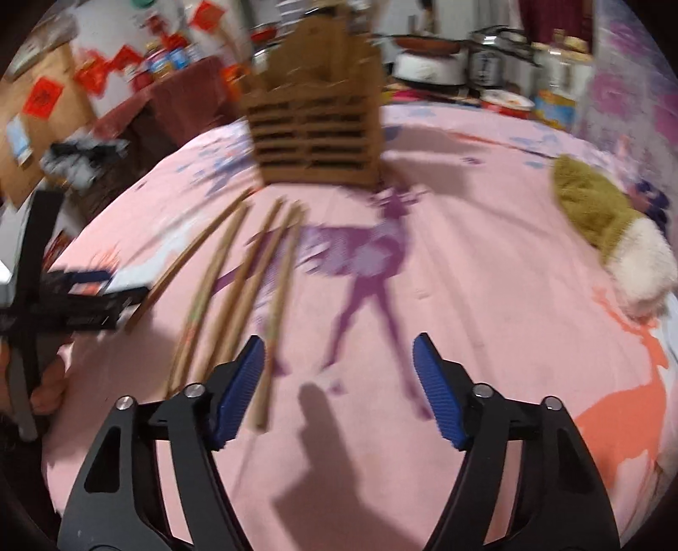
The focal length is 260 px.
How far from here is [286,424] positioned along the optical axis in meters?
0.12

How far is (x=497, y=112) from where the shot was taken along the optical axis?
405mm

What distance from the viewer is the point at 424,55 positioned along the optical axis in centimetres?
55.2

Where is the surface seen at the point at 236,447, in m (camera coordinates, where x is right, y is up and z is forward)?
(-0.056, -0.097, 0.111)

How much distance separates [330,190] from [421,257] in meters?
0.13

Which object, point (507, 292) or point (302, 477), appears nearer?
point (302, 477)

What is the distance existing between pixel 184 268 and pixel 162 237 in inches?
3.33

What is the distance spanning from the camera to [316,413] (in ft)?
0.40

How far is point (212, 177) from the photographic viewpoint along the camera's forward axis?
0.34 metres

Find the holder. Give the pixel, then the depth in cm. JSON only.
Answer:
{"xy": [314, 127], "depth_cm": 22.9}

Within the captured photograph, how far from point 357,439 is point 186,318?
0.15 meters

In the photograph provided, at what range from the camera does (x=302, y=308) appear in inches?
6.71

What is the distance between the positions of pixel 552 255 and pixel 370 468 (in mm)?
216

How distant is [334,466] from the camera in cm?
10.3

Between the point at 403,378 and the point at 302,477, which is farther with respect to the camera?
the point at 403,378

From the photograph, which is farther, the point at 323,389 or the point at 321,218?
the point at 321,218

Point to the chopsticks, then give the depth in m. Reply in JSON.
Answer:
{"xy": [237, 288], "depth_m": 0.188}

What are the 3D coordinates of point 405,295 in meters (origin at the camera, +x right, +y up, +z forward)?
(0.043, -0.016, 0.166)

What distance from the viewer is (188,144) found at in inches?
21.33
